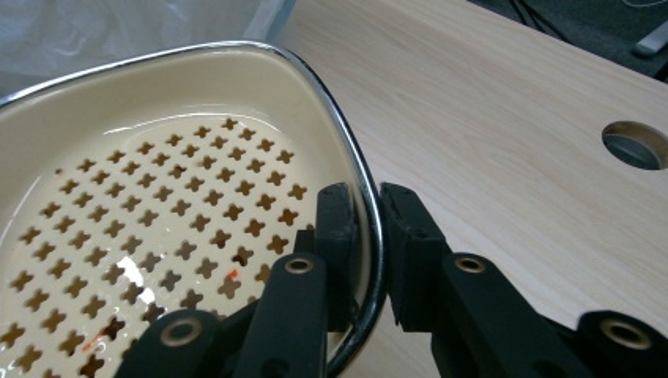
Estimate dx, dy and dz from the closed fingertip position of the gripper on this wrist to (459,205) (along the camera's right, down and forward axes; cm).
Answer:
(8.0, 0.5, 12.9)

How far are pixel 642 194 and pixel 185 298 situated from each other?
296mm

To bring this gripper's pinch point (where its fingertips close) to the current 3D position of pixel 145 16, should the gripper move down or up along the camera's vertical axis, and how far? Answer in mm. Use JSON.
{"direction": "up", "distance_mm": 90}

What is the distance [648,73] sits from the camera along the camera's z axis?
3.879ft

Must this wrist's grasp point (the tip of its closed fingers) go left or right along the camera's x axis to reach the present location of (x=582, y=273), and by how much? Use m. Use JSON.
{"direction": "right", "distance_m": 0.145}

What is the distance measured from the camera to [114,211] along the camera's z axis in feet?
0.40

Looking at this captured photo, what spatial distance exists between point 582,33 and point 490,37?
1354mm

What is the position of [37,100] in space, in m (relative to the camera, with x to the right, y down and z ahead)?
(-0.106, -0.032, 0.121)

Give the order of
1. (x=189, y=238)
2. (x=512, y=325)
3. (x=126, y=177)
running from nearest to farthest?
(x=512, y=325) < (x=189, y=238) < (x=126, y=177)

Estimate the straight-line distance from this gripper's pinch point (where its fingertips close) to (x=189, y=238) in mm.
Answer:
57

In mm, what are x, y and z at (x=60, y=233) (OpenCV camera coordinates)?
(-92, 15, 114)

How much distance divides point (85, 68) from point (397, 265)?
0.578 feet

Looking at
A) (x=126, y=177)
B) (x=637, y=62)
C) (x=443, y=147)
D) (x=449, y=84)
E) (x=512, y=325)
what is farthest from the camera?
(x=637, y=62)

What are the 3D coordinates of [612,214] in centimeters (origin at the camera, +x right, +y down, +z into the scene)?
(18.9, 1.8, 23.1)

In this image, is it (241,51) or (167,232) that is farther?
(241,51)

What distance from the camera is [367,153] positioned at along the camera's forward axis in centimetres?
27.2

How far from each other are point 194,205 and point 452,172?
0.638 ft

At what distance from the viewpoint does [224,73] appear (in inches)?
6.03

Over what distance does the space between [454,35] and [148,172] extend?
32.9cm

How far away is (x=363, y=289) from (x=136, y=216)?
8.5cm

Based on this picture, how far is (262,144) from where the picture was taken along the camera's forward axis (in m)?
0.15

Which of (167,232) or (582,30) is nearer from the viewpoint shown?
(167,232)

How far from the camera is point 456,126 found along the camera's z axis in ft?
0.93

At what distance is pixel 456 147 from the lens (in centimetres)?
27.0

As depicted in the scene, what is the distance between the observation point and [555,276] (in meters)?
0.21

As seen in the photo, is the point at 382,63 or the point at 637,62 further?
the point at 637,62

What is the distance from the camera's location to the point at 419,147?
27.2 centimetres
